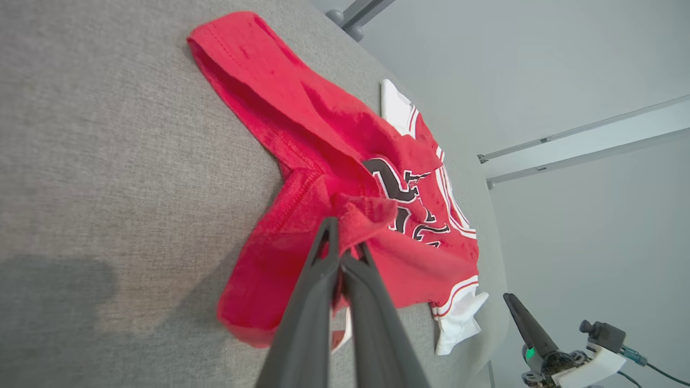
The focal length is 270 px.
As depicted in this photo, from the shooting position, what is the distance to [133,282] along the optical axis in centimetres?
11.9

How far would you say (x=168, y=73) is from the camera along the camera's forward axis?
150mm

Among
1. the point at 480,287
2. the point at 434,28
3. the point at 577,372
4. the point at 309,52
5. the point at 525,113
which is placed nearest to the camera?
the point at 309,52

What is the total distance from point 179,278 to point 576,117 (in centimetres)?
139.2

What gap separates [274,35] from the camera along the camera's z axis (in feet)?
0.61

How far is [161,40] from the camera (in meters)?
0.15

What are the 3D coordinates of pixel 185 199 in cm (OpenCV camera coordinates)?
(-8.5, 0.6, 14.2)

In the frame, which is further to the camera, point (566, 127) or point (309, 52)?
point (566, 127)

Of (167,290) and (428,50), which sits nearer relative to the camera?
(167,290)

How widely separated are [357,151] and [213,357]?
0.18 metres

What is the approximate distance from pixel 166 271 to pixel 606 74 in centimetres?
118.0

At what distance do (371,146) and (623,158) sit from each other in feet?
3.79

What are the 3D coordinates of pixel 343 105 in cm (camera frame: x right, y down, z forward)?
(0.0, -7.0, 22.4)

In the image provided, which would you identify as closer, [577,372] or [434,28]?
[577,372]

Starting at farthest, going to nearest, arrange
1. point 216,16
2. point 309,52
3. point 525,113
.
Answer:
1. point 525,113
2. point 309,52
3. point 216,16

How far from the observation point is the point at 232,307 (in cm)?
13.9

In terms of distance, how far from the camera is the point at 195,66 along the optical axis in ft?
0.54

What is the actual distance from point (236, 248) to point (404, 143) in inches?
6.83

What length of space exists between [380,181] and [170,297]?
16.9cm

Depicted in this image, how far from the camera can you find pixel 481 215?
0.60 m

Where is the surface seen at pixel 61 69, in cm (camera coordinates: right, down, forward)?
(-13.0, -5.4, 11.4)

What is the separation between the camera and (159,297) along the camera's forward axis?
0.12 meters

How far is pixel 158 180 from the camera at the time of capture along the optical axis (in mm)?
134
